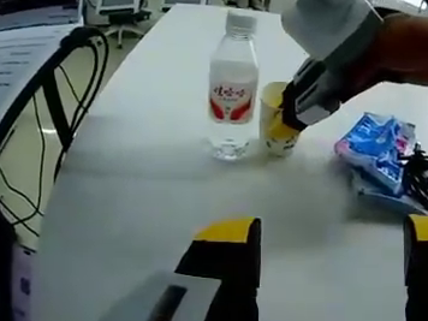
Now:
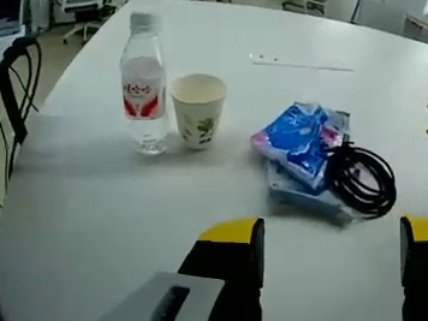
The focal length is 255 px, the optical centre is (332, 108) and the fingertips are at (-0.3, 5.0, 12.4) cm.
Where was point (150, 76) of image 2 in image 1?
[244, 79]
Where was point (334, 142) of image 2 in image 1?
[405, 151]
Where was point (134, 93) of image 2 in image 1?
[225, 96]
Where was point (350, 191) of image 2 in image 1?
[425, 196]
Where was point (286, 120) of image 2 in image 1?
[361, 129]
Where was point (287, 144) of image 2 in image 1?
[372, 152]
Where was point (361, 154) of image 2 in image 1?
out of view
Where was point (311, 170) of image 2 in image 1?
[393, 176]
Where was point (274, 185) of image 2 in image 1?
[362, 190]
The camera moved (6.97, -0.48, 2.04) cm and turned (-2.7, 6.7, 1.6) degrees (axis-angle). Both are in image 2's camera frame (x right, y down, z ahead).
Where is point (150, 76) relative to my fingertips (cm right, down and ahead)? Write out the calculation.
Same point in image 1: (244, 79)
Lens distortion: too large to triangulate
Estimated depth ≈ 21.2 cm
Right of the camera ≈ -18.7 cm
Down from the camera ≈ -3.3 cm
From the fingertips = (right, down, depth) - fingertips = (-18.7, -3.3, 21.2) - (-0.3, 5.0, 12.4) = (-18.4, -8.3, 8.8) cm
Between the fingers? no
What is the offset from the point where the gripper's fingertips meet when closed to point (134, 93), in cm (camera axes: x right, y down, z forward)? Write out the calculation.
Same point in image 1: (225, 96)
Lens distortion: too large to triangulate
Estimated depth ≈ 20.6 cm
Right of the camera ≈ -20.7 cm
Down from the camera ≈ -1.6 cm
From the fingertips = (right, down, depth) - fingertips = (-20.7, -1.6, 20.6) - (-0.3, 5.0, 12.4) = (-20.4, -6.6, 8.2) cm
Between the fingers? no
